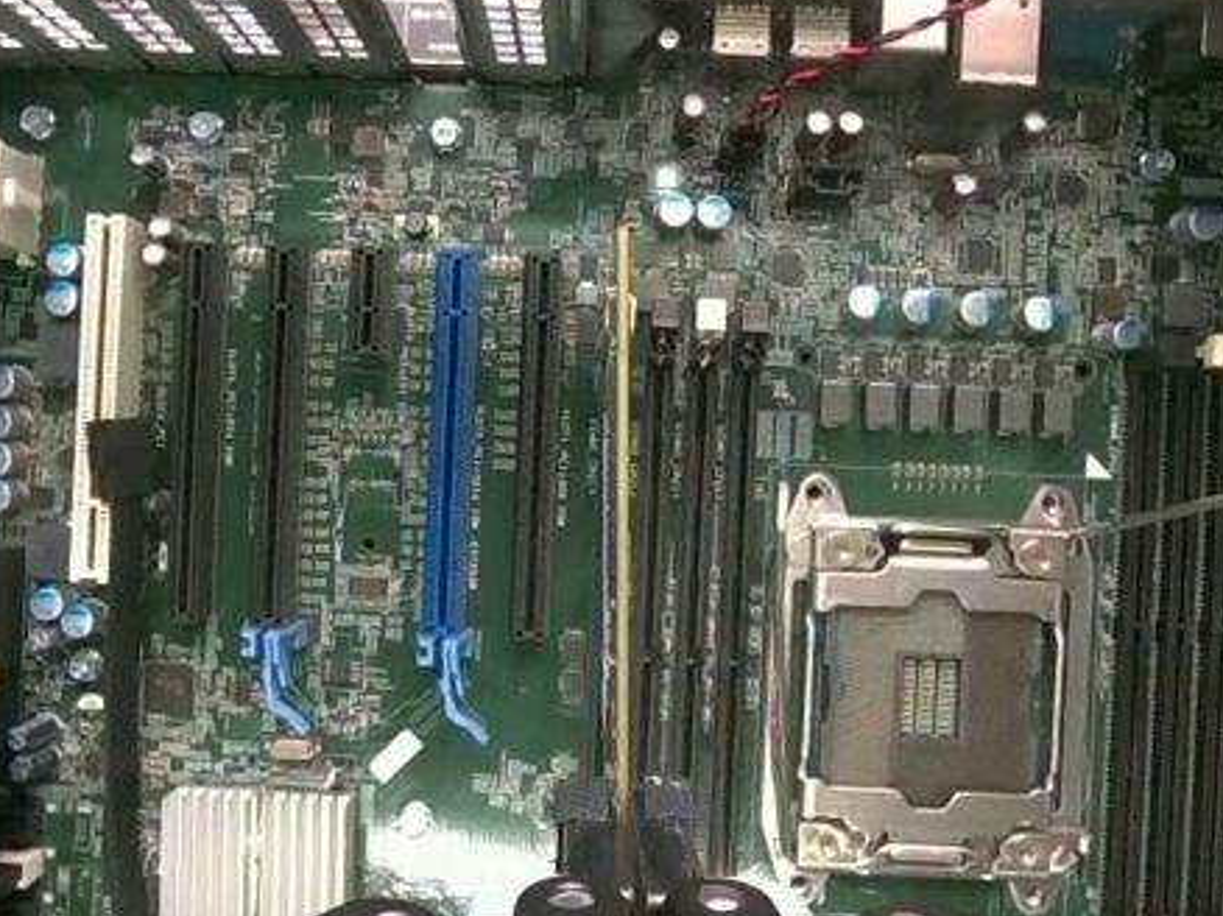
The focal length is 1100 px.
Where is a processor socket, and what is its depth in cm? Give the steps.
Location: (925, 716)
Edge pixels: (919, 875), (936, 524)
Size in the image = sqrt((936 - 919)**2 + (875 - 524)**2) = 351 px
Physical size ~ 8.3 cm
Distance = focal length * physical size / size in the image = 1100 * 8.3 / 351 = 26.0 cm
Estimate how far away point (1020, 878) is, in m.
0.258
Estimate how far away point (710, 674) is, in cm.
26.1
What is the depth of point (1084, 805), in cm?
26.1
